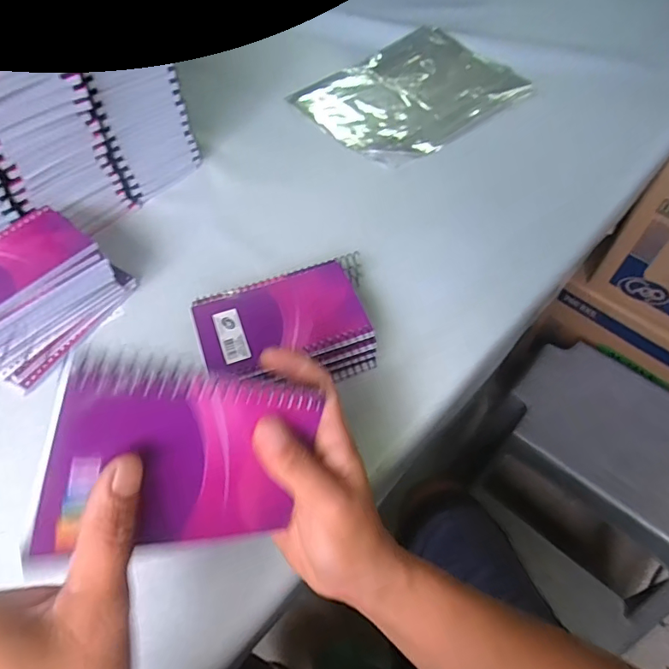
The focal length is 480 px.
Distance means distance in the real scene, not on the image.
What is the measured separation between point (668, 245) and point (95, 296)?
2.543ft

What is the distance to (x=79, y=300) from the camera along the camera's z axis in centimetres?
41.6

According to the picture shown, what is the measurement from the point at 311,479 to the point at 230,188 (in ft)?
1.285

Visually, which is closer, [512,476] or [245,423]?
[245,423]

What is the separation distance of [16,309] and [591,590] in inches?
38.18

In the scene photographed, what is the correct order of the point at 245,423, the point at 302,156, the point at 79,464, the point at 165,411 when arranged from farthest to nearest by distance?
the point at 302,156
the point at 245,423
the point at 165,411
the point at 79,464

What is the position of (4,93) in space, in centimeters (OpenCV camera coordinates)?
(-25.6, -18.7, 37.4)

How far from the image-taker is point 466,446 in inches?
37.80

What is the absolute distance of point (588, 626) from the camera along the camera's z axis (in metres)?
0.842

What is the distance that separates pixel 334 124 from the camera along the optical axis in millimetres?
607

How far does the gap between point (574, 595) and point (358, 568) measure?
821 mm

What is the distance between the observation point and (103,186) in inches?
19.06

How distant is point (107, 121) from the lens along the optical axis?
460mm

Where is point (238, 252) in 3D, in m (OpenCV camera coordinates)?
(-0.098, -0.083, 0.491)

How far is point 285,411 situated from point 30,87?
349mm

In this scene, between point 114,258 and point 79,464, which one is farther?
point 114,258

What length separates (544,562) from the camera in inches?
35.12

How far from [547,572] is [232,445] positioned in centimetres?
87.6

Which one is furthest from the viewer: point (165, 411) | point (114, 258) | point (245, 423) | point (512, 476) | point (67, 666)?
point (512, 476)

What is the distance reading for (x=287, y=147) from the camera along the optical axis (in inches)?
22.89

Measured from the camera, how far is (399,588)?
0.843 feet

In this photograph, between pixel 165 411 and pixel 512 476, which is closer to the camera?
pixel 165 411

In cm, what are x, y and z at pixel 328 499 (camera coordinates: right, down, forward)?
(-0.3, 8.3, 24.3)
